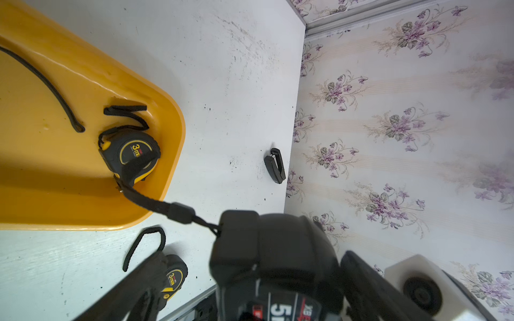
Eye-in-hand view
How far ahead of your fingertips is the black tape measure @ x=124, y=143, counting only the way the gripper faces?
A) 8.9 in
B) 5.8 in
B
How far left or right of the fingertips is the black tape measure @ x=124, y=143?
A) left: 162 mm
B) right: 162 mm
A
